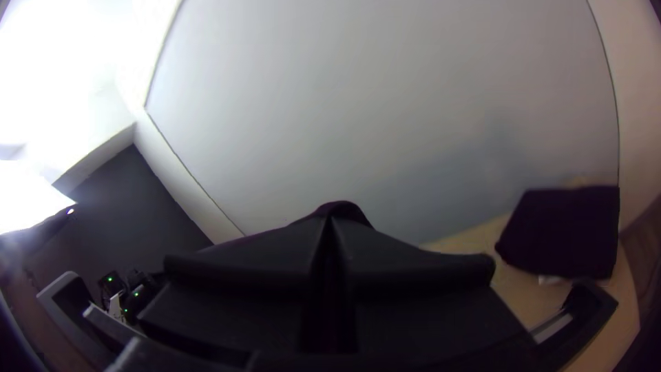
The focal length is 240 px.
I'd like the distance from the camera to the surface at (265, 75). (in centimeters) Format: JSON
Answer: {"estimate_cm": 69.9}
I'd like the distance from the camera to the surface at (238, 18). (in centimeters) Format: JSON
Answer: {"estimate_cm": 61.0}
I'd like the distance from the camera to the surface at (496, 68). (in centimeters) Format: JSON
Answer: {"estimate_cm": 47.1}
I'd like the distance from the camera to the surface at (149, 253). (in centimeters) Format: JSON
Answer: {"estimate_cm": 122.7}
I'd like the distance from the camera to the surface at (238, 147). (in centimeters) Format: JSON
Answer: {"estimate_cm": 90.7}
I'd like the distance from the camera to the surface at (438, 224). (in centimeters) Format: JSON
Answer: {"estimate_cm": 78.7}
